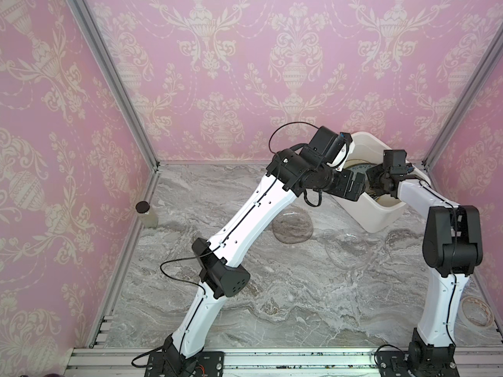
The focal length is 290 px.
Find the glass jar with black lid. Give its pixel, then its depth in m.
(149, 218), 0.980 m
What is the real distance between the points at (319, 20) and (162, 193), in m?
0.83
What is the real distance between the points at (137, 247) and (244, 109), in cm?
62.4
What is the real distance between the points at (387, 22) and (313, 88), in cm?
28.8
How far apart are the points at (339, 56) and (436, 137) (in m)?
0.56
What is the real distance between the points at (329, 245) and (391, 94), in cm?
58.0
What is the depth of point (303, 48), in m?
0.90
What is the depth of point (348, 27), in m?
0.85
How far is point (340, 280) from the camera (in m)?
0.91
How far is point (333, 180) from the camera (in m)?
0.64
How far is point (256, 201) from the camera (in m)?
0.53
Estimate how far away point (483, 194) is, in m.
0.97
